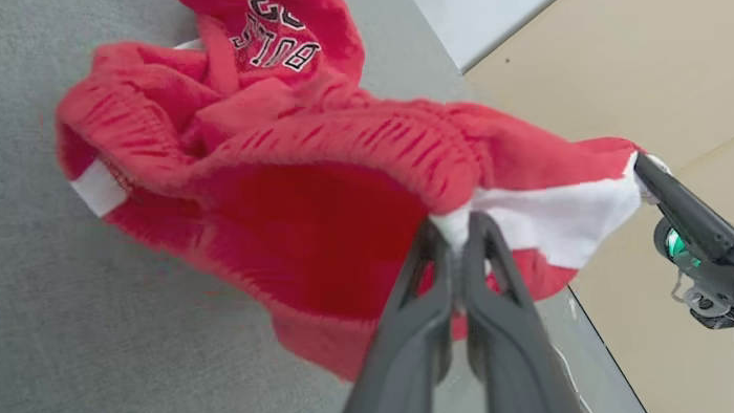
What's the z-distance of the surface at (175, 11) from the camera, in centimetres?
The surface at (175, 11) is at a depth of 31.0 centimetres.

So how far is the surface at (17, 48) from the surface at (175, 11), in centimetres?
The estimated distance from the surface at (175, 11) to the surface at (17, 48) is 10.4 centimetres.

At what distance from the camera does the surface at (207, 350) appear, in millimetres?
The surface at (207, 350) has a depth from the camera of 224 millimetres.

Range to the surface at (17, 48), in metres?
The range from the camera to the surface at (17, 48) is 0.224 metres.

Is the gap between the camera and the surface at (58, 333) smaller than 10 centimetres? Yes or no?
no

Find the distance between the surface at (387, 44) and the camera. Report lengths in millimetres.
The estimated depth of the surface at (387, 44) from the camera is 512 millimetres.

